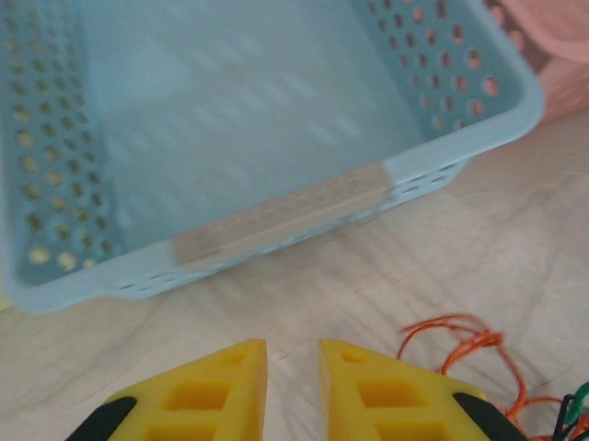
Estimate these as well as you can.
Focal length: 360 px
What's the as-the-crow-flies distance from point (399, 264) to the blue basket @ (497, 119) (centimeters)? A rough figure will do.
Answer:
9
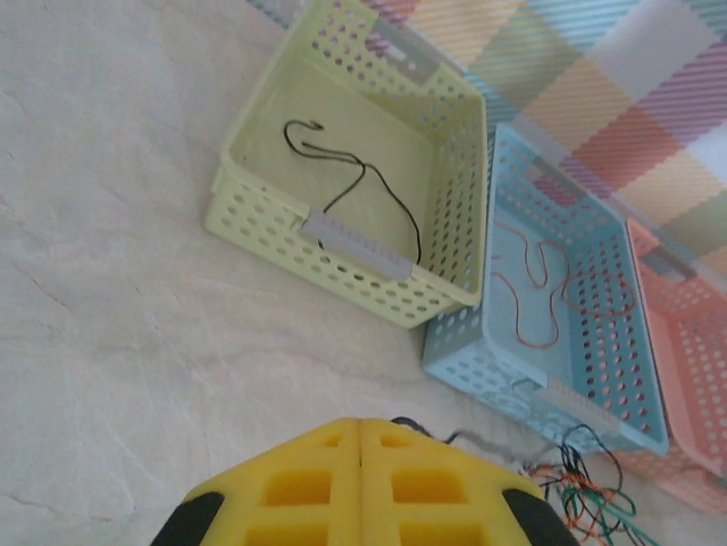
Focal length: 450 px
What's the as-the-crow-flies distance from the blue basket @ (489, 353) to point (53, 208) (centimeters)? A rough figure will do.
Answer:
30
